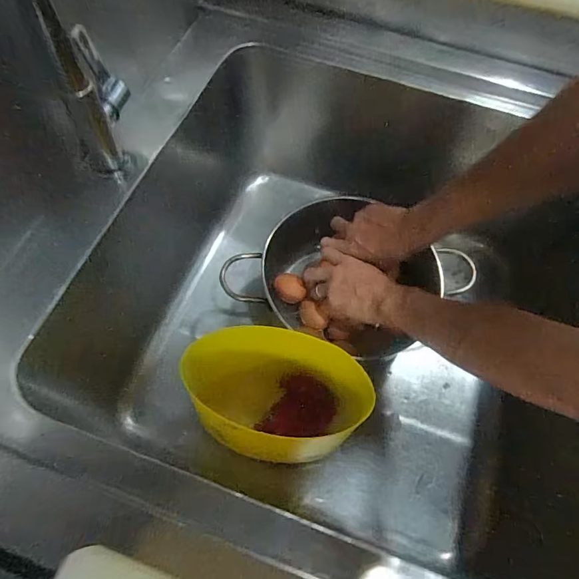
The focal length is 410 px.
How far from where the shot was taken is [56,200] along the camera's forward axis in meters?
0.405

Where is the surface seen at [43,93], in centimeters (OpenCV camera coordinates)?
(-21.6, -17.2, 35.9)

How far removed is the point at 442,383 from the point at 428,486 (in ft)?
0.479

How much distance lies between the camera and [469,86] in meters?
0.508

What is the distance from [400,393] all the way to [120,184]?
0.468 m

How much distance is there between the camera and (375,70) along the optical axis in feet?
1.704

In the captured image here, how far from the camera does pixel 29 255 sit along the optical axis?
0.397 m

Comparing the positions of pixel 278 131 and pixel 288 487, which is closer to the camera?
pixel 288 487

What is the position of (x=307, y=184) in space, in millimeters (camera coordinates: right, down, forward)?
(32, -189, 733)

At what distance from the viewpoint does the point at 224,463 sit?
0.524 m

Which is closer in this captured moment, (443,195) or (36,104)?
(36,104)

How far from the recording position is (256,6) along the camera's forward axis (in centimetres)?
53.8

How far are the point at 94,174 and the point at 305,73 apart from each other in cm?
33.3

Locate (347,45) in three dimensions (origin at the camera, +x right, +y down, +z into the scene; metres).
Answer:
(0.074, -0.312, 0.523)

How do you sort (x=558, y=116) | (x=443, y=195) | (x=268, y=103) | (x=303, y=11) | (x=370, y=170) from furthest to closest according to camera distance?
(x=370, y=170), (x=268, y=103), (x=303, y=11), (x=443, y=195), (x=558, y=116)

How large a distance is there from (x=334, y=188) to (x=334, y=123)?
12.1 cm

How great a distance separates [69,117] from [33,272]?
0.151 metres

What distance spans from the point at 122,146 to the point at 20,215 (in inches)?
4.89

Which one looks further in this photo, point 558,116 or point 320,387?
point 320,387

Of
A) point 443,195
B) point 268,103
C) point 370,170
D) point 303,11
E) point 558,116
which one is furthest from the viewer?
point 370,170

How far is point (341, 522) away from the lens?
0.507 meters

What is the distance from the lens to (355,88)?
0.612m

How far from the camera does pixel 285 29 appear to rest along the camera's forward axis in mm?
534
